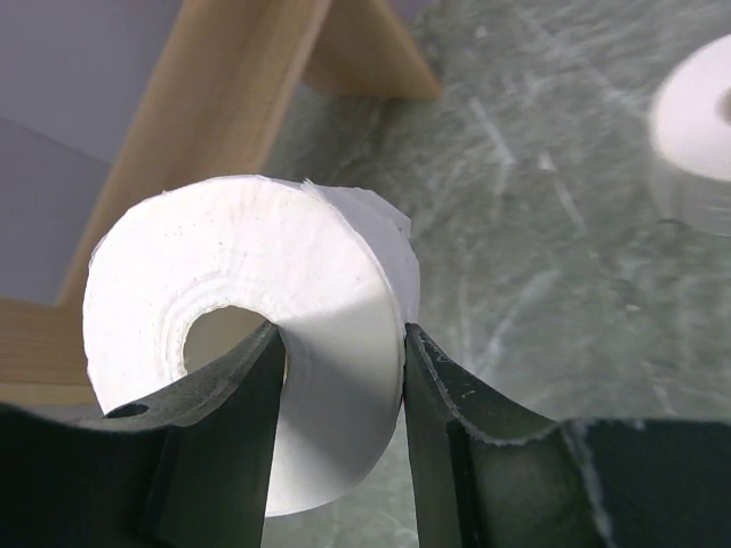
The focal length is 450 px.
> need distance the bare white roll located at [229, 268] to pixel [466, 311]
0.348 m.
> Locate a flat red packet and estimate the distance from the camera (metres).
I can't find the flat red packet in this picture.
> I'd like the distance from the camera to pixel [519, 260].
0.435 m.
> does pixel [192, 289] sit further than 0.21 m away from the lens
No.
